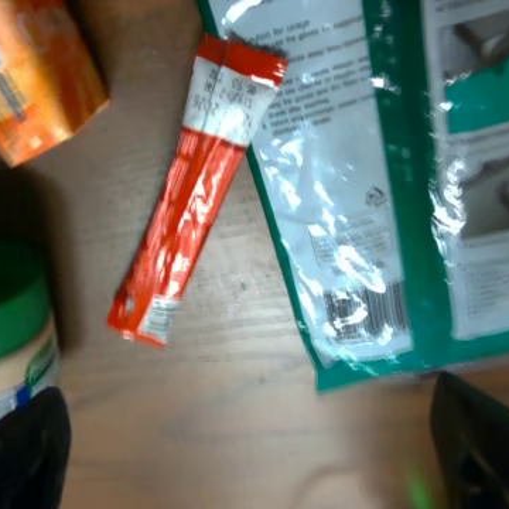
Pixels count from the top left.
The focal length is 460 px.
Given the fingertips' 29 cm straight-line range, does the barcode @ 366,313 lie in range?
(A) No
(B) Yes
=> B
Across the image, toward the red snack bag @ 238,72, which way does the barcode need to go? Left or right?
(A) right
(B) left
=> B
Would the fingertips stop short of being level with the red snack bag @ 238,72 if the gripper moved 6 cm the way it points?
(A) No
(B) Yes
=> B
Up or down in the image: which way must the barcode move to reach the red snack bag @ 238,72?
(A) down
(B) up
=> B
